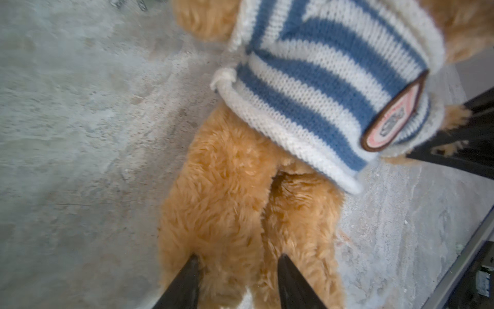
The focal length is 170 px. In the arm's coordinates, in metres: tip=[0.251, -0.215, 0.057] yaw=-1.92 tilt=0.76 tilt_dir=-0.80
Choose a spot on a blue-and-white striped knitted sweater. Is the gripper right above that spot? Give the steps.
Blue-and-white striped knitted sweater: at (335, 55)
Going straight down, the gripper lands at: (212, 243)
Error right in the picture ≈ 0.029 m
Error up in the picture ≈ 0.093 m
Picture right, in the arm's axes = (cos(yaw), sin(yaw)) = (cos(-1.92), sin(-1.92)) = (-0.342, -0.940)
Picture up, in the arm's axes = (-sin(yaw), cos(yaw)) = (0.940, -0.342)
Move = error right × picture right + error up × picture up = 0.029 × (-0.342, -0.940) + 0.093 × (0.940, -0.342) = (0.078, -0.059) m
New position = tip + move = (0.251, -0.215) + (0.078, -0.059) = (0.329, -0.274) m
Length of the move = √(0.078² + (-0.059)²) = 0.098 m
Lined up (within 0.02 m)? 0.098 ≥ 0.02, so no
